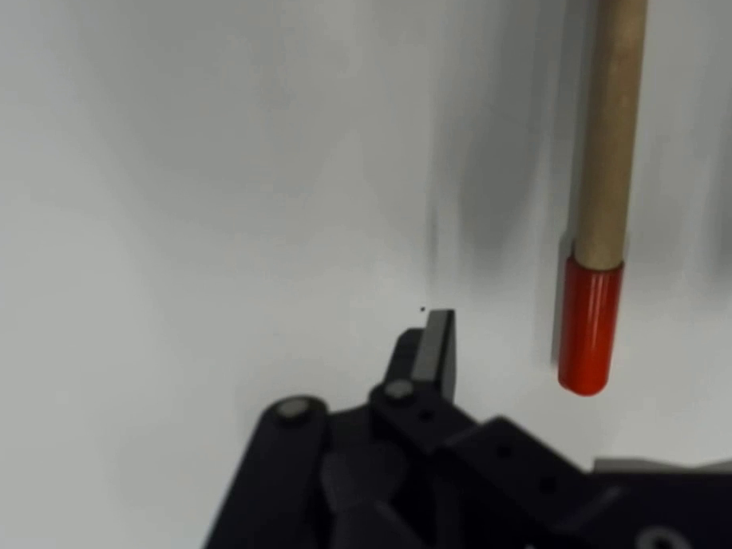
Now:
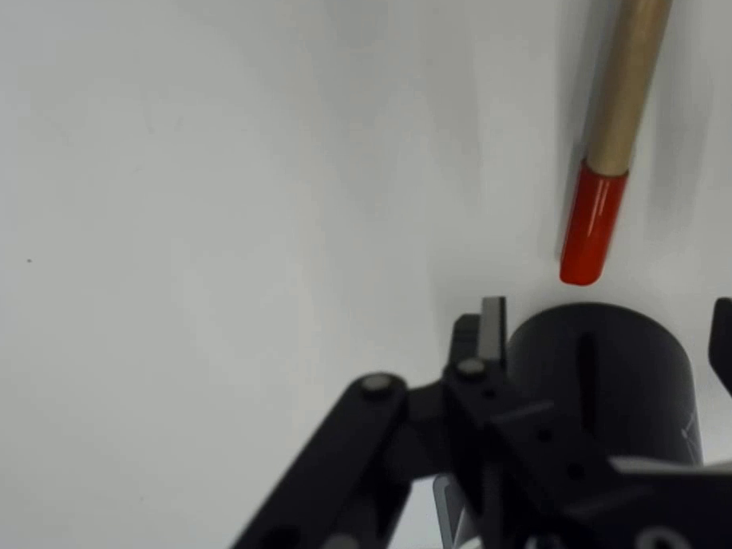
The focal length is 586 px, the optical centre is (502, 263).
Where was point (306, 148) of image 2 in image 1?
[86, 270]
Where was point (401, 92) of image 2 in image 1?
[207, 217]
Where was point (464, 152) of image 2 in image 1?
[282, 285]
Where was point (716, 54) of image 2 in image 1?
[546, 208]
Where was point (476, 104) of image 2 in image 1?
[295, 236]
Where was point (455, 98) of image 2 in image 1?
[271, 228]
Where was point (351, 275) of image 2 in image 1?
[142, 411]
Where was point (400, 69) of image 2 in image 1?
[206, 194]
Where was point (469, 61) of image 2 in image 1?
[287, 193]
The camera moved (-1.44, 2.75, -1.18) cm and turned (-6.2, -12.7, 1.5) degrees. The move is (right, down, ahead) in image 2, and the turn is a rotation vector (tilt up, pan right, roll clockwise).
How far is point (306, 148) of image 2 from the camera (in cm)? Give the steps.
Same point in image 1: (86, 270)
Lens distortion: small
Without the rotation = (86, 270) rotated by (6.2, 12.7, -1.5) degrees = (256, 217)
Parallax in y = 217 - 148 = 69 px
Pixels from centre = 217 - 263 = -46 px
Depth = (focal length · move down - pixels from centre · move ahead) / parallax = (586 · 2.75 - (-46) · (-1.18)) / 69 = (1611.5 - 54.28) / 69 = 1557.22 / 69 = 22.6 cm
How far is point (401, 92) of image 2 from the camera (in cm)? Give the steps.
Same point in image 1: (207, 217)
Lens distortion: small
Without the rotation = (207, 217) rotated by (6.2, 12.7, -1.5) degrees = (351, 164)
Parallax in y = 164 - 92 = 72 px
Pixels from centre = 164 - 263 = -99 px
Depth = (focal length · move down - pixels from centre · move ahead) / parallax = (586 · 2.75 - (-99) · (-1.18)) / 72 = (1611.5 - 116.82) / 72 = 1494.68 / 72 = 20.8 cm
